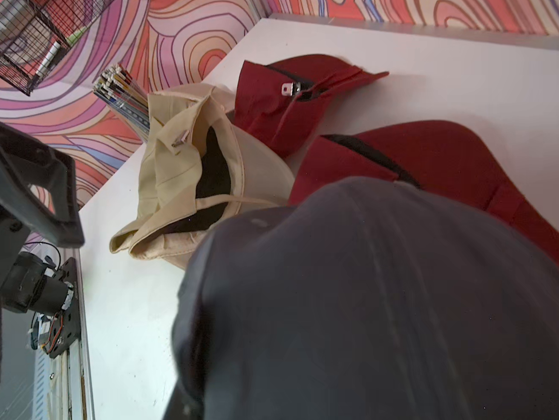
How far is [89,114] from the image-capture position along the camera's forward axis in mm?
635

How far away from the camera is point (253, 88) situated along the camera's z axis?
47.4cm

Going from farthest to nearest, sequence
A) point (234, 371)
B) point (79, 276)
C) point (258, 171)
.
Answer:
point (79, 276)
point (258, 171)
point (234, 371)

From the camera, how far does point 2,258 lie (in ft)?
0.517

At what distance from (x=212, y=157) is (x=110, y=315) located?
1.028 feet

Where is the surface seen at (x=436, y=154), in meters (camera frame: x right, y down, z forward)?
(0.145, -0.051, 0.315)

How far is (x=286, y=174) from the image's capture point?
0.384 m

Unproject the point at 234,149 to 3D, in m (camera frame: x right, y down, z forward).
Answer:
(-0.062, -0.074, 0.368)

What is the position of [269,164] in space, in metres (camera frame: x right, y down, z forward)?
(-0.017, -0.056, 0.378)

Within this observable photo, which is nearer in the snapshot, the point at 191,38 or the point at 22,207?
the point at 22,207

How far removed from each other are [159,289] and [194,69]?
1.881 feet

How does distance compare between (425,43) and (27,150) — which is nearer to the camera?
(27,150)

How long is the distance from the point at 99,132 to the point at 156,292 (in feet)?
1.580

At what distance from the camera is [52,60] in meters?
0.436

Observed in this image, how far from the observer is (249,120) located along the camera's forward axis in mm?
476

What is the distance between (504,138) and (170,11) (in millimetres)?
684

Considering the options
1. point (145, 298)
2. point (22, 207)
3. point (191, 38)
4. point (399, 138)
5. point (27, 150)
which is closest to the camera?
point (22, 207)

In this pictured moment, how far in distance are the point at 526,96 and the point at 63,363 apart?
0.732 metres

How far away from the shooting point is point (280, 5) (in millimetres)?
725

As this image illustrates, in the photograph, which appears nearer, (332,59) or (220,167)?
(220,167)

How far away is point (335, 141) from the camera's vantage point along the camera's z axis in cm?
27.7

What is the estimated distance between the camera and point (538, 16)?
41.4cm

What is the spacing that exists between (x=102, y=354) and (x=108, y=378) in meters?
0.043
